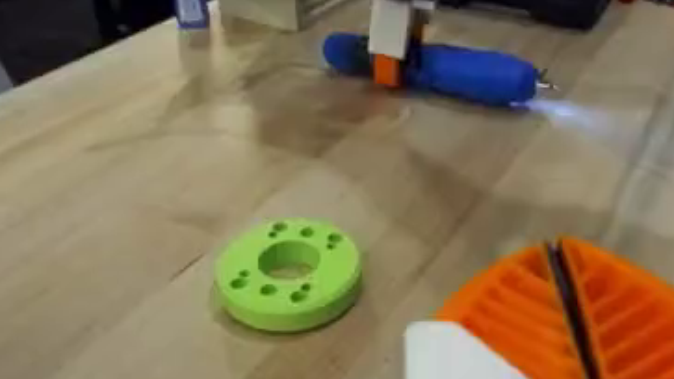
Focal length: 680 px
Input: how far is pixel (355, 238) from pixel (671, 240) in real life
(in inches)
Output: 9
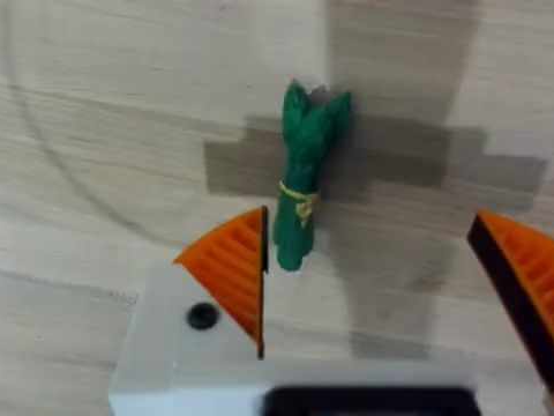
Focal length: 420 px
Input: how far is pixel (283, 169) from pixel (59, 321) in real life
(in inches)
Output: 9
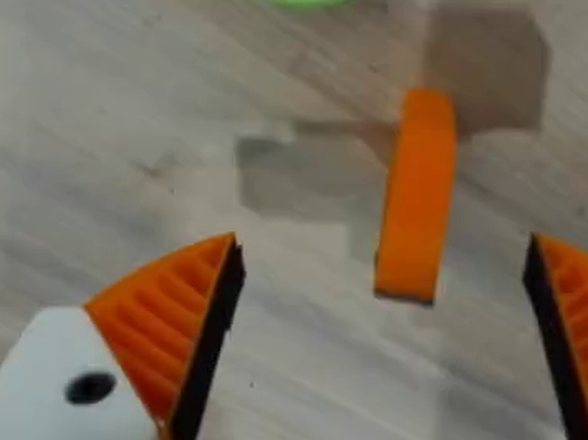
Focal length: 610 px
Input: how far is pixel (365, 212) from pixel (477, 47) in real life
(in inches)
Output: 3
